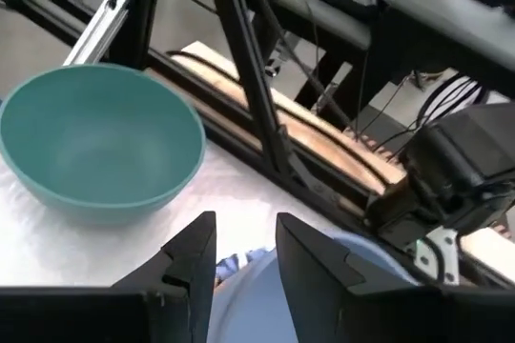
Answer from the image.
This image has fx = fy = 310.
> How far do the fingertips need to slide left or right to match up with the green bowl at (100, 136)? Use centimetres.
Left by 11.9 centimetres
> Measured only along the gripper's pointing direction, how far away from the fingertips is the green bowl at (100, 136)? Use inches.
7.3 inches
